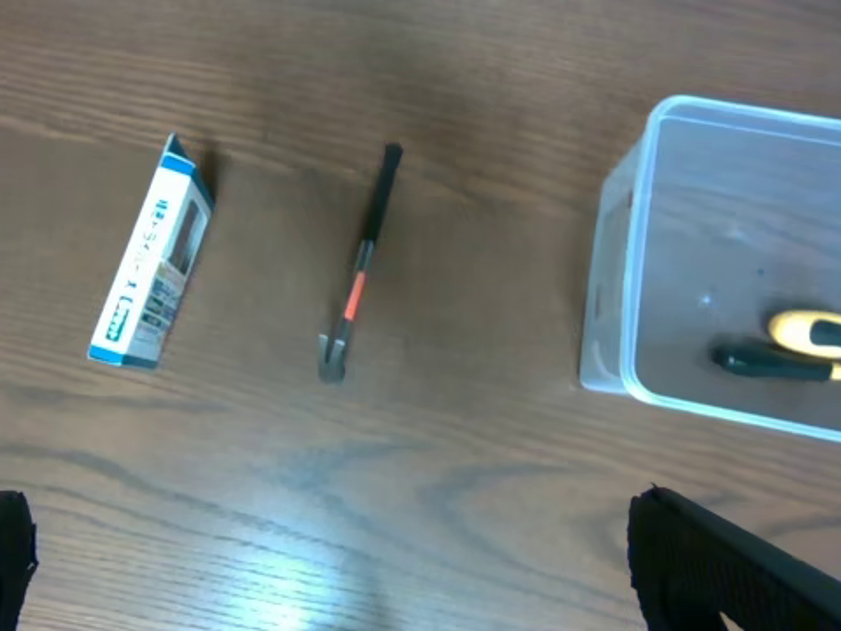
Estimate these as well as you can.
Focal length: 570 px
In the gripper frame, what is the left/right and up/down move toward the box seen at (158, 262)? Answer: 11.4 centimeters to the left and 5.0 centimeters down
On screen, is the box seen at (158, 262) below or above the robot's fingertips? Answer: above
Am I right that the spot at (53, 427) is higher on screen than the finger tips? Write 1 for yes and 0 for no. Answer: 1
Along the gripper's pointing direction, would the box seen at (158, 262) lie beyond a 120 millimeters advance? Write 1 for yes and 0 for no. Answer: 1
